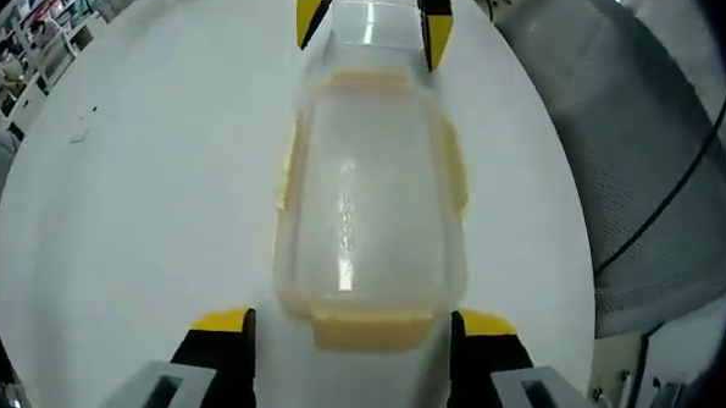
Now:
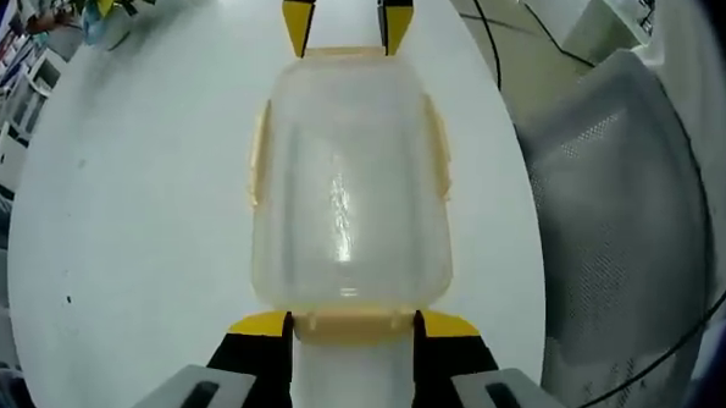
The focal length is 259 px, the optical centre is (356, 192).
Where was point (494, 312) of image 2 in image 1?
[496, 83]
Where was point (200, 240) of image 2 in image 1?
[269, 32]
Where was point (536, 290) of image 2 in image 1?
[529, 87]
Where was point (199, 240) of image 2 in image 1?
[268, 32]
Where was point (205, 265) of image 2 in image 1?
[269, 41]
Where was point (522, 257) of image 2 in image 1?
[510, 66]
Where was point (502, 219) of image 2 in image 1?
[488, 46]
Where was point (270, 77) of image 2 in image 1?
out of view
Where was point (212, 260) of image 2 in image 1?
[276, 38]
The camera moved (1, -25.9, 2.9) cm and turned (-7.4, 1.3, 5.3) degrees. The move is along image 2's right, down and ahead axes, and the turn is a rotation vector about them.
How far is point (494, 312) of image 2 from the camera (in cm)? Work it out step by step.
Same point in image 1: (496, 83)
Lens distortion: too large to triangulate
Estimated depth ≈ 18.3 cm
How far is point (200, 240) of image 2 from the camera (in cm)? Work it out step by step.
Same point in image 1: (269, 32)
Lens distortion: too large to triangulate
Estimated depth ≈ 20.1 cm
